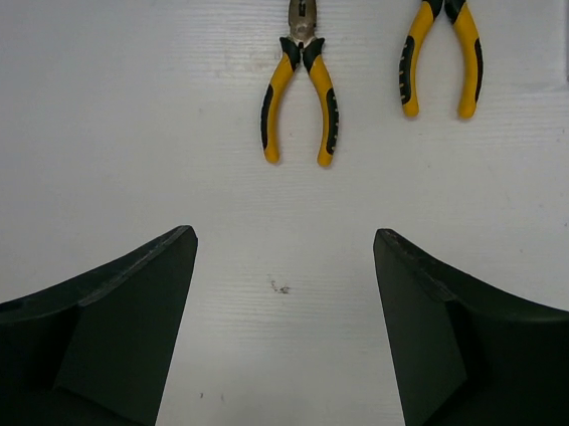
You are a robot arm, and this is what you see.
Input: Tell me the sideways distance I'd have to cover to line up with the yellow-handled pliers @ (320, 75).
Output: right: 21 millimeters
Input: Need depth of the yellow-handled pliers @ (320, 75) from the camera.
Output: 296 millimeters
